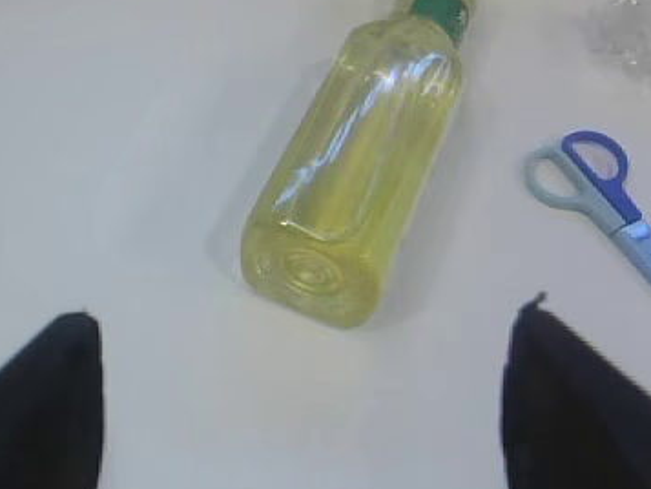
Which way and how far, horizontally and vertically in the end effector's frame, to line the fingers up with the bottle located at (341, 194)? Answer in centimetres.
1.8 cm right and 7.8 cm down.

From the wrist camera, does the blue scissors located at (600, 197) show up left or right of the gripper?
Right.

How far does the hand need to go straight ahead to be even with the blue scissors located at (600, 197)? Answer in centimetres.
29.0 cm.

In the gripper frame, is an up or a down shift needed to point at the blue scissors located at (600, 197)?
Down.

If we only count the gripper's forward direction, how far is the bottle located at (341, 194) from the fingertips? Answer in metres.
0.225 m.

